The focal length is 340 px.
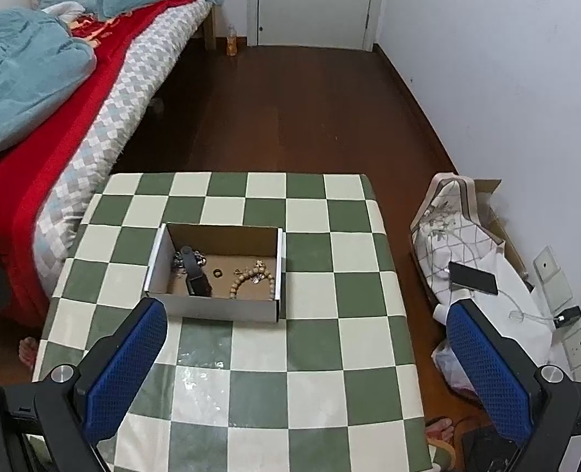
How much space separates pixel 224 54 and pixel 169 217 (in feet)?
6.125

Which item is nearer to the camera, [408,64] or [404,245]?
[404,245]

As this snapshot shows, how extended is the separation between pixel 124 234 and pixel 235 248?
206mm

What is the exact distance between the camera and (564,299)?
2.081 ft

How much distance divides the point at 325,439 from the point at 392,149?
129.8 centimetres

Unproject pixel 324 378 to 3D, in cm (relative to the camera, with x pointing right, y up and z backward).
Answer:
(4.3, -18.5, -40.9)

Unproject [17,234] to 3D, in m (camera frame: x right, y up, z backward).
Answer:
(-0.504, -0.011, -0.472)

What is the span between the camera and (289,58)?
77.78 inches

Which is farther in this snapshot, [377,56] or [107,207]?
[377,56]

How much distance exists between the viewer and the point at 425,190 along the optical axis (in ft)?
4.147

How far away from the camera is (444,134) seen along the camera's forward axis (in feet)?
4.241

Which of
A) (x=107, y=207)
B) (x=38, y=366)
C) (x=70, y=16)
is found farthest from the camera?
(x=70, y=16)

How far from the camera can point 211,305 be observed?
0.418 m

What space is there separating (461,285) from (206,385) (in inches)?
25.33

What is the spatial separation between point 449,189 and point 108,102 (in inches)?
37.60

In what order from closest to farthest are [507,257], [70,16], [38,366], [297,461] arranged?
1. [297,461]
2. [38,366]
3. [507,257]
4. [70,16]

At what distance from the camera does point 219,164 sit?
128.8cm

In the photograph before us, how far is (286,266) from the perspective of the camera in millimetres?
514

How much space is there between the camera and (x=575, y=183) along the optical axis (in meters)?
0.601

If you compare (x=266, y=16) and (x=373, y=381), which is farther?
(x=266, y=16)

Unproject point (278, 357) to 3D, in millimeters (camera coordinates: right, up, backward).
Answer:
(-17, -160, -425)

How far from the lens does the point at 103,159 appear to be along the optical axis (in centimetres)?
67.8

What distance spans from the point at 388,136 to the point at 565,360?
1.201 metres
